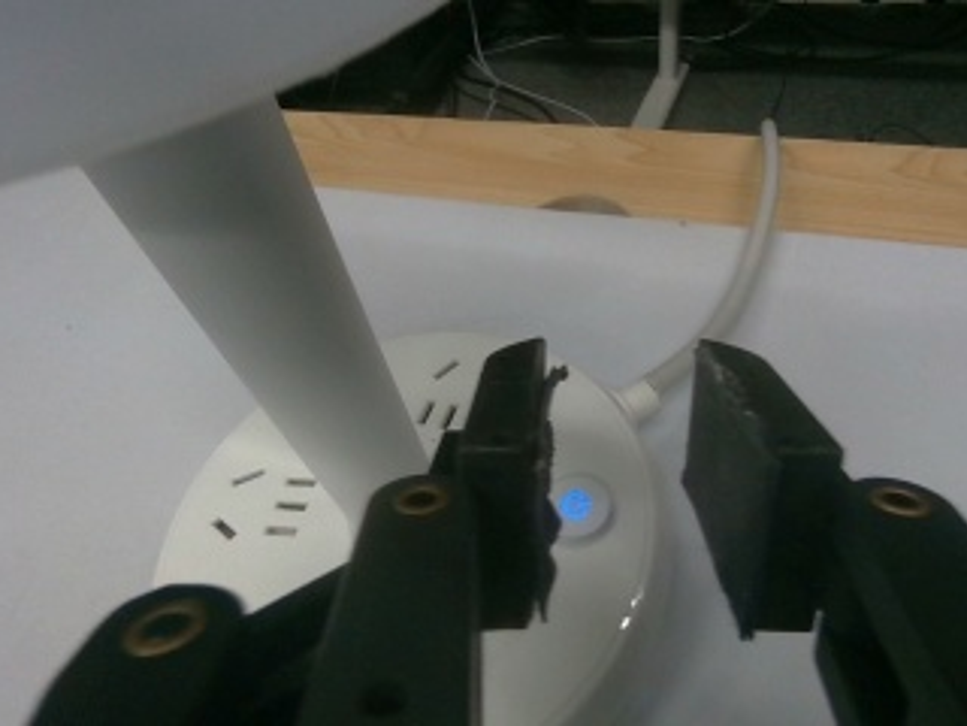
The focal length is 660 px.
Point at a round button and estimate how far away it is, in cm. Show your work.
Pixel: (581, 494)
Edges: (575, 475), (589, 533)
Size in pixels = √((589 − 575)² + (533 − 475)²) = 60 px
True size ≈ 1.4 cm
Depth = focal length × true size ÷ size in pixels = 660 × 1.4 ÷ 60 = 15.4 cm
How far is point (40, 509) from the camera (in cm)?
19.8
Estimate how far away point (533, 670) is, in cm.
12.6
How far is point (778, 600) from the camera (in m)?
0.078
